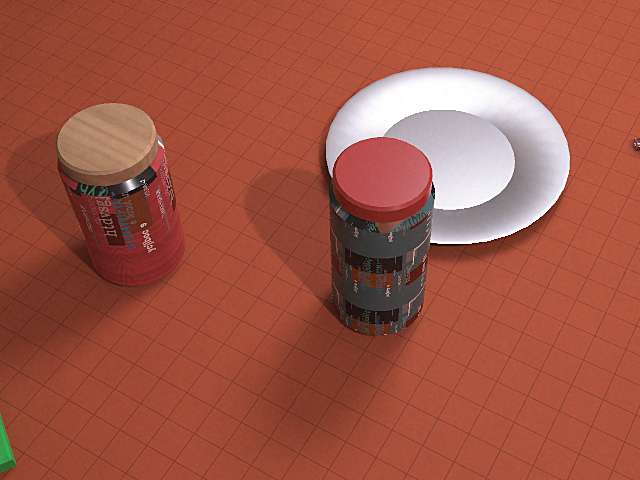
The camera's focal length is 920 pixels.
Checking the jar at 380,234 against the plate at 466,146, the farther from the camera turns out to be the plate.
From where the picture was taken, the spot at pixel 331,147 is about 79 cm away.
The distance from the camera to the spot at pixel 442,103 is 83 cm.
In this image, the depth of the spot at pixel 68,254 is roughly 74 cm.
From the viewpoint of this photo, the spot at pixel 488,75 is 83 cm away.
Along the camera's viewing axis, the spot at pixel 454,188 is 77 cm out.
